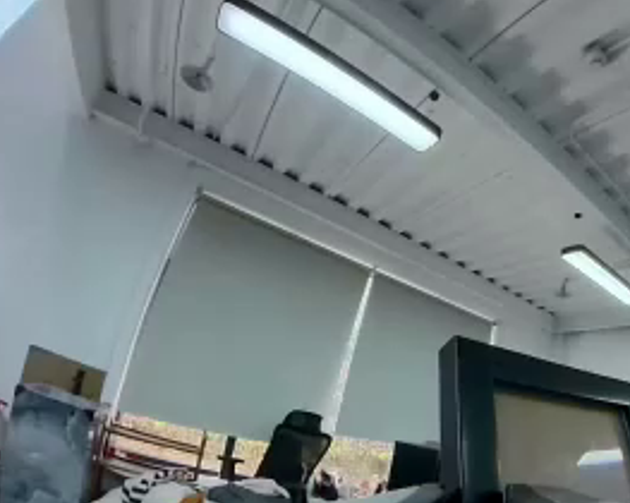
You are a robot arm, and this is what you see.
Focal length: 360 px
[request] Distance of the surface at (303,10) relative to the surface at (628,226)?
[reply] 7.7 ft
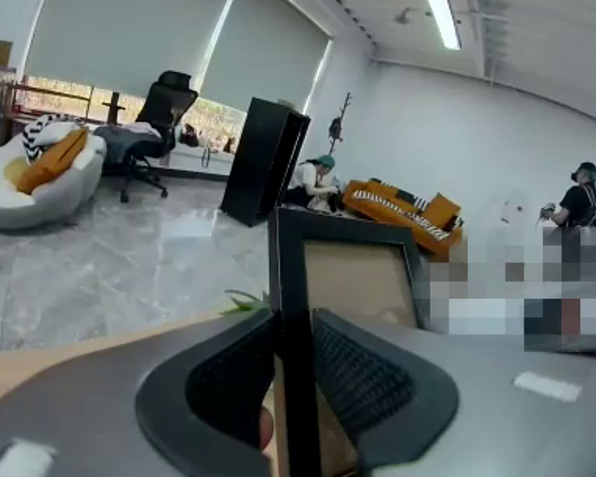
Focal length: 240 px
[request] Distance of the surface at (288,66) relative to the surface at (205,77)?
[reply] 3.9 ft
